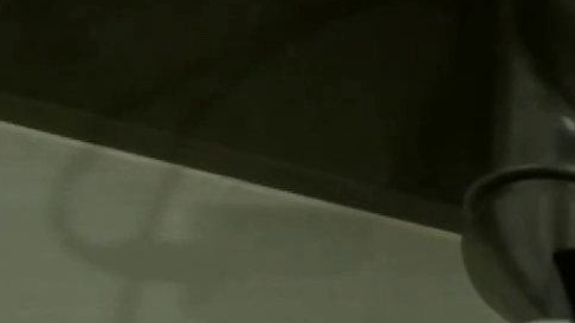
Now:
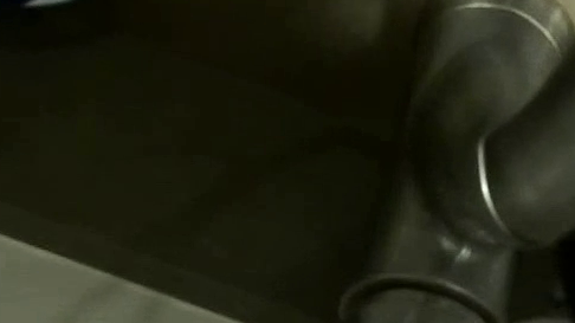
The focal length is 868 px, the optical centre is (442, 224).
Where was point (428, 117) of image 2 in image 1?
out of view
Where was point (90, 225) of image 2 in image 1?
[172, 124]
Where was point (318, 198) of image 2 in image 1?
[393, 69]
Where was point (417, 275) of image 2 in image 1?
[545, 163]
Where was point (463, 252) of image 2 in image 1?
out of view
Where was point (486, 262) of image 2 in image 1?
out of view
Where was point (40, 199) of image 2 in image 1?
[118, 103]
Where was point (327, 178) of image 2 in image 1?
[398, 46]
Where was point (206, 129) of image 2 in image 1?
[268, 8]
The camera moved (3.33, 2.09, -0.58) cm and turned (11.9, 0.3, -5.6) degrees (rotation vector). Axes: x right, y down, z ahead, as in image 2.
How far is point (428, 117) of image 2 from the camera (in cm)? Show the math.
In image 1: out of view, so can't triangulate
Estimated depth ≈ 26.7 cm
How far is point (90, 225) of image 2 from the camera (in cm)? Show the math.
In image 1: (172, 124)
Lens distortion: small
Corrected for the turn = (172, 124) rotated by (-11.9, -0.3, 5.6) degrees = (171, 279)
Parallax in x = 171 − 90 = 81 px
Pixels from centre = 171 − 442 = -271 px
Depth = (focal length × move right − pixels from centre × move ahead) / parallax = (868 × 3.33 − (-271) × (-0.58)) / 81 = (2890.44 − 157.18) / 81 = 2733.26 / 81 = 33.7 cm
